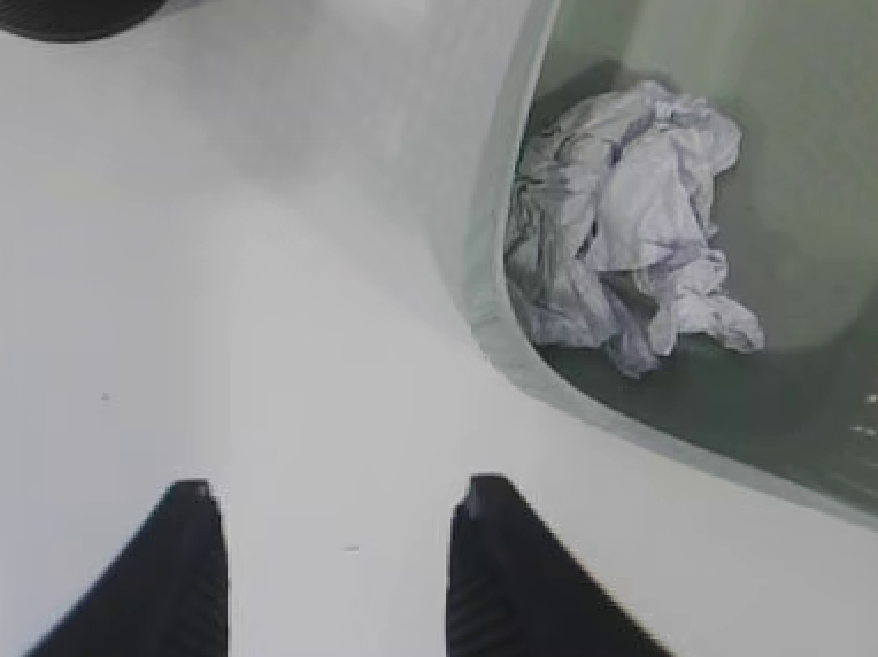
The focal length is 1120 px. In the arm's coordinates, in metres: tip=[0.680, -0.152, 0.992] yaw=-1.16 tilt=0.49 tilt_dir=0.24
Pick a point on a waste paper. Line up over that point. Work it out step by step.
Waste paper: at (628, 219)
Going straight down, the gripper lands at: (256, 403)
Offset right in the picture ≈ 0.094 m
Offset up in the picture ≈ 0.048 m
Picture right, in the arm's axes = (cos(yaw), sin(yaw)) = (cos(-1.16), sin(-1.16)) = (0.399, -0.917)
Picture up, in the arm's axes = (-sin(yaw), cos(yaw)) = (0.917, 0.399)
Move = offset right × picture right + offset up × picture up = 0.094 × (0.399, -0.917) + 0.048 × (0.917, 0.399) = (0.082, -0.067) m
Target = tip + move = (0.680, -0.152) + (0.082, -0.067) = (0.762, -0.219) m
Length of the move = √(0.082² + (-0.067)²) = 0.106 m
Already lined up (within 0.02 m)? 0.106 ≥ 0.02, so no
